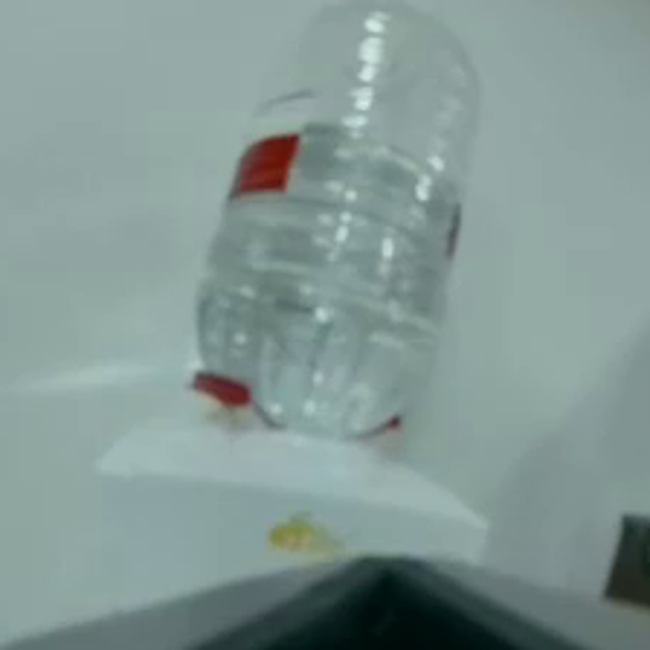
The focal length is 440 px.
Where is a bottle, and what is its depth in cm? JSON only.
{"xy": [338, 224], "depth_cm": 34.2}
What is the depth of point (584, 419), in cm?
82.7
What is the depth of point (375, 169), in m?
0.354
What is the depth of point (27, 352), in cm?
49.2
